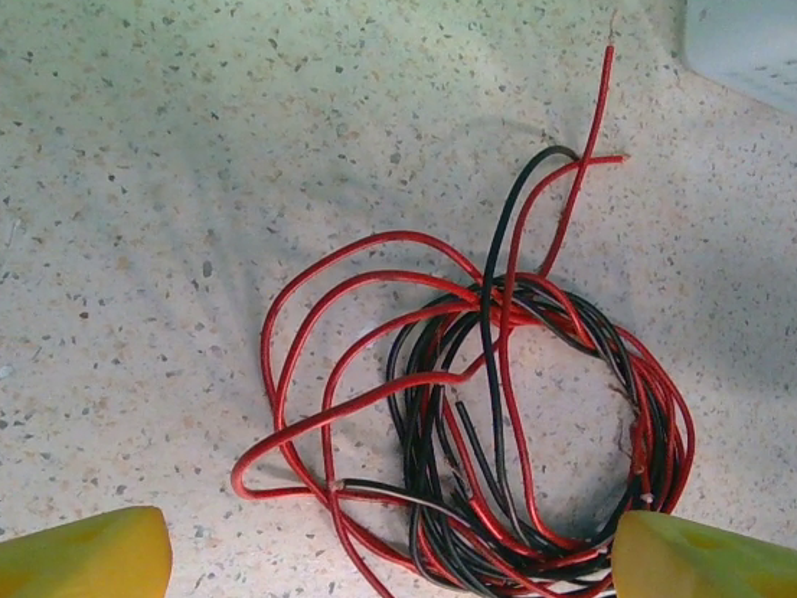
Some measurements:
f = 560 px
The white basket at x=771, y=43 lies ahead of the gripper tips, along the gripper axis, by 20.0 cm.
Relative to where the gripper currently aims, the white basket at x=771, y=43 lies 16.0 cm right and 7.6 cm up.
